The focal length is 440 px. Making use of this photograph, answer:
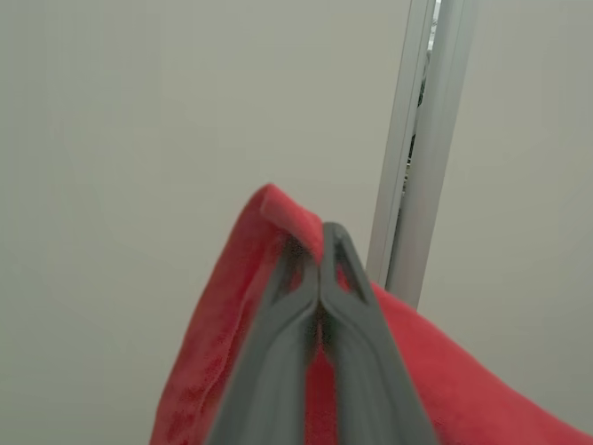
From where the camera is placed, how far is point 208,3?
0.369 metres

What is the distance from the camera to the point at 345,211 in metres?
0.449

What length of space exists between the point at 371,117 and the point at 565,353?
1.406 ft

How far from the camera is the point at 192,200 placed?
0.410 metres

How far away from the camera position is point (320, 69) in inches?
15.92

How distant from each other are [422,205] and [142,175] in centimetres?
28.8

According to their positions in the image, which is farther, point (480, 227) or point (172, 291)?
point (480, 227)

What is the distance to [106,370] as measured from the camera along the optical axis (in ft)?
1.430

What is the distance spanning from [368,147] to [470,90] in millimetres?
132

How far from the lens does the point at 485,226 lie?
0.494 meters

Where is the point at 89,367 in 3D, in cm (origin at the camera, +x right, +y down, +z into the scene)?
(-19.5, 13.6, 43.1)

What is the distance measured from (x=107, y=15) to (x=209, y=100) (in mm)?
102

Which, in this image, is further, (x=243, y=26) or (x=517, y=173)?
(x=517, y=173)

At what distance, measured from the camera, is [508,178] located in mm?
485

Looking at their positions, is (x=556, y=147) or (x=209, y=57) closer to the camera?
(x=209, y=57)

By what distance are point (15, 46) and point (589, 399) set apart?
79.2cm

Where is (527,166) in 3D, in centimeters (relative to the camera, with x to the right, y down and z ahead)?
(27.1, -6.7, 48.5)

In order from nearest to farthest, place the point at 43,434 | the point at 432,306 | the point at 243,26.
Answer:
the point at 243,26, the point at 43,434, the point at 432,306

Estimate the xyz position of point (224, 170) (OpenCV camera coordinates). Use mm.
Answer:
(-66, -50, 409)

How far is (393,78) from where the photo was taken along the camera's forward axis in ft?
1.386

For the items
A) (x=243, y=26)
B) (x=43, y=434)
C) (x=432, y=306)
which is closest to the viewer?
(x=243, y=26)

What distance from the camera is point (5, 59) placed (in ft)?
1.141

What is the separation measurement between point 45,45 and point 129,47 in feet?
0.205
